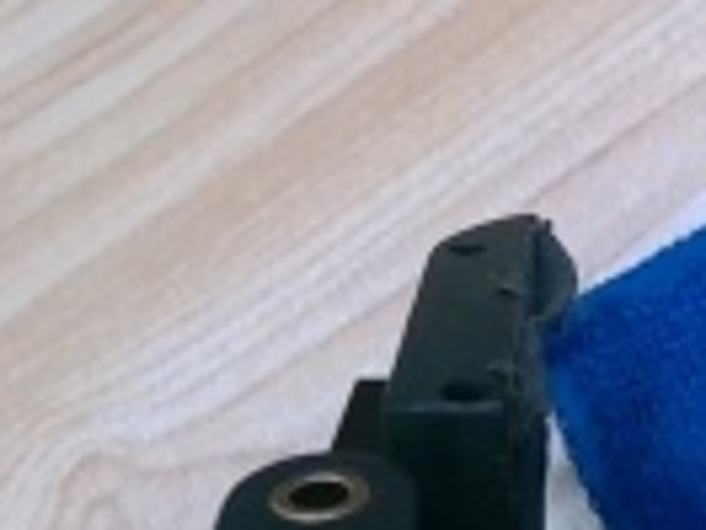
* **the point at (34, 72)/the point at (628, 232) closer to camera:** The point at (628, 232).
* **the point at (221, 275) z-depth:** 0.16 m.
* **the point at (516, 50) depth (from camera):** 0.16 m.
